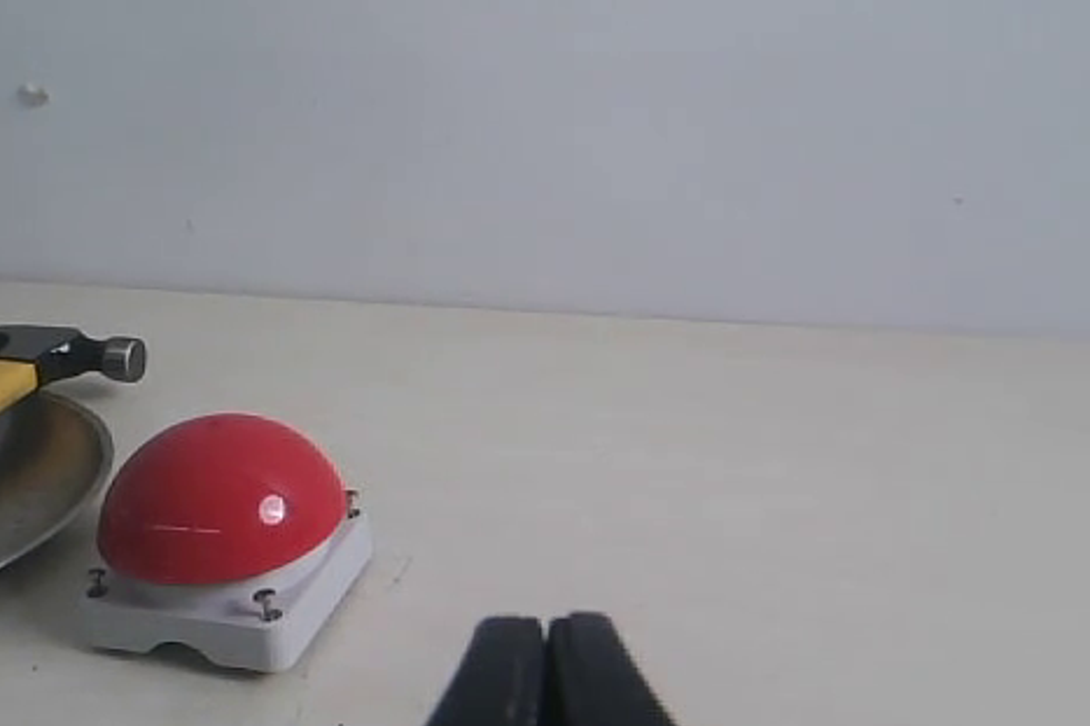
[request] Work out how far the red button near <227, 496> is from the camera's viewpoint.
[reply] The camera is 425 millimetres from the red button near <227, 496>.
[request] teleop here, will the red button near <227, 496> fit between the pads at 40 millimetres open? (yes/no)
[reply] no
